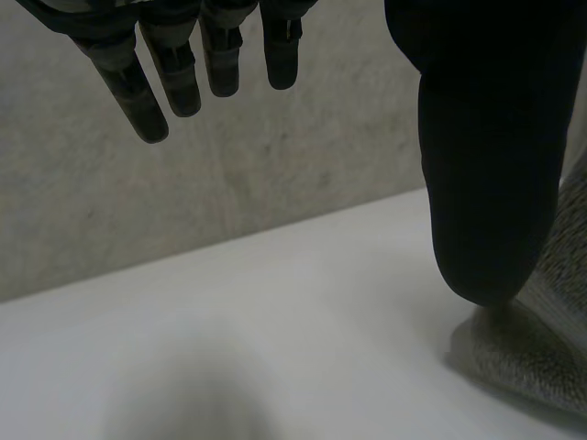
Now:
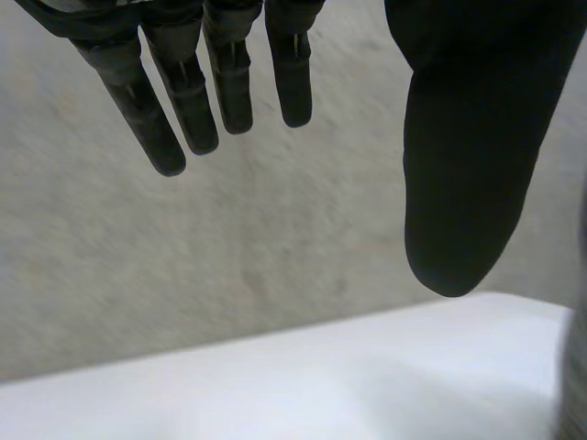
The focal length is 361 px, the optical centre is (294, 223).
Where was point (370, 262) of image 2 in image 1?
[354, 153]
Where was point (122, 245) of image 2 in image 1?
[90, 155]
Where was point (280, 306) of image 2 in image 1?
[267, 205]
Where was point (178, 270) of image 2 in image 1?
[156, 177]
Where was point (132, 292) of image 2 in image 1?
[112, 204]
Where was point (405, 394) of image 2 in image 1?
[396, 263]
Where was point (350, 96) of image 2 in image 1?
out of view
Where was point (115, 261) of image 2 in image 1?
[86, 174]
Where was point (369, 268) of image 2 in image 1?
[354, 159]
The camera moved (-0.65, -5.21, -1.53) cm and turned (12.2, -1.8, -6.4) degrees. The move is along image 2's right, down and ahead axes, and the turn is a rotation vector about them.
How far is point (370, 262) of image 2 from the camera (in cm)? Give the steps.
In image 1: (354, 153)
Lens distortion: small
Corrected for the turn = (354, 153) rotated by (-12.2, 1.8, 6.4) degrees = (368, 238)
Disparity in y = 238 − 262 = -24 px
Pixels from centre = 238 − 223 = 15 px
Depth = (focal length × move down − pixels from centre × move ahead) ÷ disparity = (361 × (-5.21) − 15 × (-1.53)) ÷ (-24) = (-1880.81 − (-22.95)) ÷ (-24) = -1857.86 ÷ (-24) = 77.4 cm
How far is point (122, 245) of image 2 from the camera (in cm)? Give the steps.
In image 1: (90, 155)
Lens distortion: small
Corrected for the turn = (90, 155) rotated by (-12.2, 1.8, 6.4) degrees = (113, 212)
Disparity in y = 212 − 245 = -33 px
Pixels from centre = 212 − 223 = -11 px
Depth = (focal length × move down − pixels from centre × move ahead) ÷ disparity = (361 × (-5.21) − (-11) × (-1.53)) ÷ (-33) = (-1880.81 − 16.83) ÷ (-33) = -1897.64 ÷ (-33) = 57.5 cm
